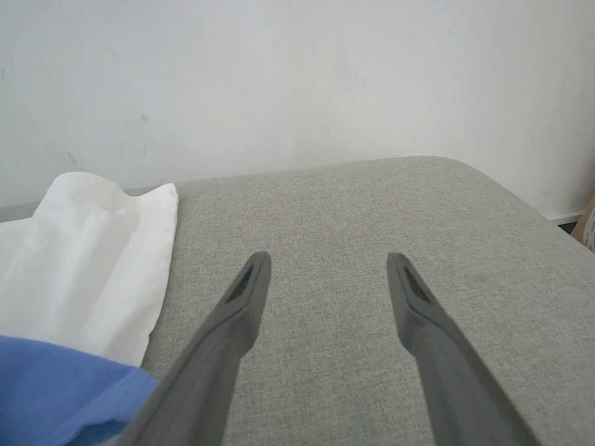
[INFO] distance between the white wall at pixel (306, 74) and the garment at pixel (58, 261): 36.6 cm
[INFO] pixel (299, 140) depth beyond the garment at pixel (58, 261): 26.3 cm
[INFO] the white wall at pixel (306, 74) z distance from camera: 43.8 cm
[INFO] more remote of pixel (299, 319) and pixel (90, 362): pixel (299, 319)
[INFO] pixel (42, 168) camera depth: 49.2 cm
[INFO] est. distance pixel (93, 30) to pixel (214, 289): 37.8 cm
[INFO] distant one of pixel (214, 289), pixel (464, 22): pixel (464, 22)
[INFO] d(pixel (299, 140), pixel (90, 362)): 41.4 cm
